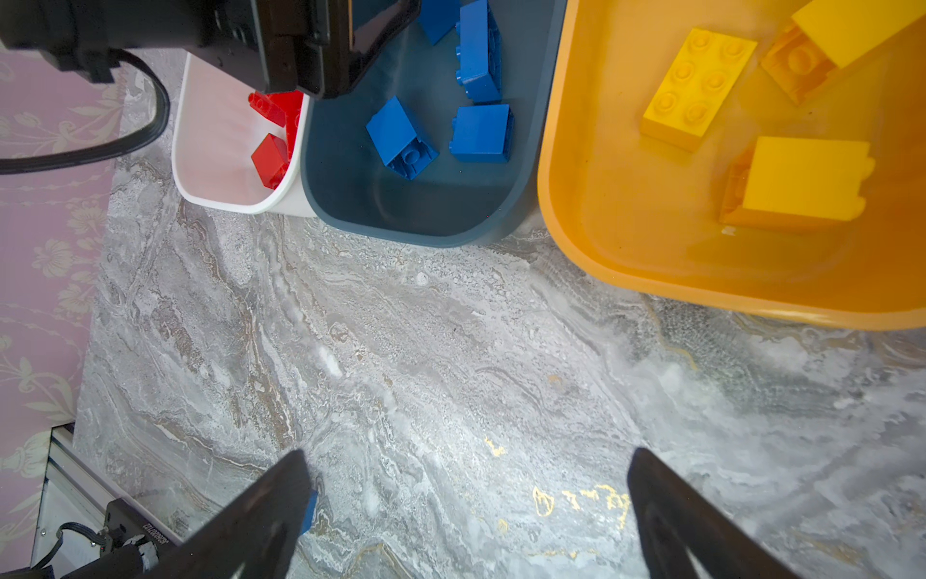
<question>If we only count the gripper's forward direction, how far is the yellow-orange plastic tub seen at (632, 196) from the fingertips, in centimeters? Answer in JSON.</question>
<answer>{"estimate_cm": 13.6}</answer>
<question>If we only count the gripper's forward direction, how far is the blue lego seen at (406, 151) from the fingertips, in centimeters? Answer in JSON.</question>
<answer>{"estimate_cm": 19.2}</answer>
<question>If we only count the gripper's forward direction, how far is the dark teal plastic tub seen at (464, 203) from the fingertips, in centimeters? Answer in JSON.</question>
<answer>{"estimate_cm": 17.9}</answer>
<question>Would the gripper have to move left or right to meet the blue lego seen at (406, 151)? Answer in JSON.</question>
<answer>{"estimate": "left"}</answer>
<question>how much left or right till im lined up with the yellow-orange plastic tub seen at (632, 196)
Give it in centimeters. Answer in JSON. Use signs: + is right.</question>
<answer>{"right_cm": 10.3}</answer>
